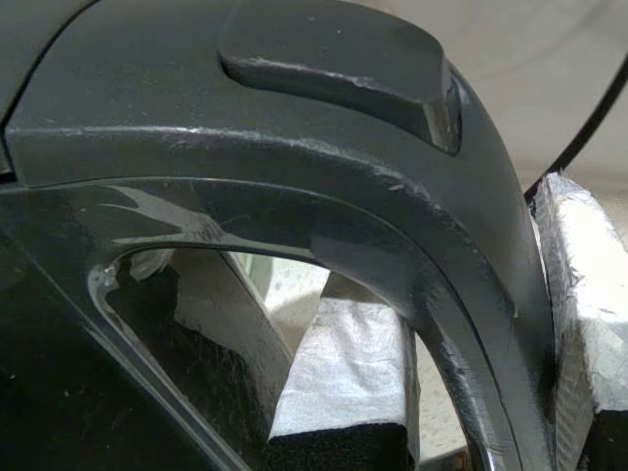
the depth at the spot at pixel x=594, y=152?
0.349 metres
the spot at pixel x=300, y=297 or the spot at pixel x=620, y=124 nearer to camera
the spot at pixel x=620, y=124
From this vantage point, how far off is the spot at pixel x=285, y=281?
0.437 metres
